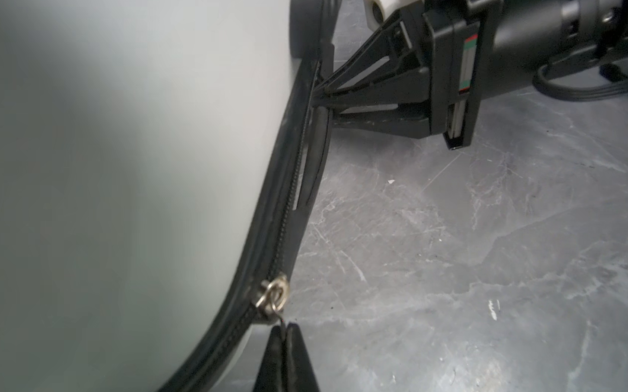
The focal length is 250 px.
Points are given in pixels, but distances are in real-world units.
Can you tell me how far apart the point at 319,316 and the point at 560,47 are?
7.91 inches

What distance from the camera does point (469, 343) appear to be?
0.173 meters

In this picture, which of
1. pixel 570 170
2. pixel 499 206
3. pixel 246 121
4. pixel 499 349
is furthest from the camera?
pixel 570 170

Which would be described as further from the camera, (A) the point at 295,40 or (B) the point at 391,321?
(B) the point at 391,321

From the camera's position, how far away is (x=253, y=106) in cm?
6.3

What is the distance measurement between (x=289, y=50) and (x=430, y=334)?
0.182m

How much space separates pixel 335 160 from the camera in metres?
0.251

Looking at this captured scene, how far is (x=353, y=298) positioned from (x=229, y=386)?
0.314 ft

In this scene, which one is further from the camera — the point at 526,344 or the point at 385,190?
the point at 385,190

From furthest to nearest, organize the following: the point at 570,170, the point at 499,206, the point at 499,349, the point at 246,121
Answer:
the point at 570,170, the point at 499,206, the point at 499,349, the point at 246,121

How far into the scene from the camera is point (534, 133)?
285 mm

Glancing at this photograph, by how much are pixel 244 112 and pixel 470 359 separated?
0.644 ft

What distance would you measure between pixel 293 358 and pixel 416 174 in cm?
20.9

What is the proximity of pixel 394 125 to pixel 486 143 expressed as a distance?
0.476 feet

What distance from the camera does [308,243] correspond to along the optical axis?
0.201m

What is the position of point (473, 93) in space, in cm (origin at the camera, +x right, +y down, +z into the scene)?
(9.5, -5.8, 16.1)

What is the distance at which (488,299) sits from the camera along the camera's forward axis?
0.622 ft

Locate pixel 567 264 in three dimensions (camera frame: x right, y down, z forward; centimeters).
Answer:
(18.8, 4.8, 20.8)

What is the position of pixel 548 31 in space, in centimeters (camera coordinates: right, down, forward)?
(12.2, -8.1, 14.5)

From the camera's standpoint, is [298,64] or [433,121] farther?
[433,121]

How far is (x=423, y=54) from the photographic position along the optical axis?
0.153m

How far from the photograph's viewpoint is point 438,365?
16.5cm

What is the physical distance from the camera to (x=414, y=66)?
15.9cm
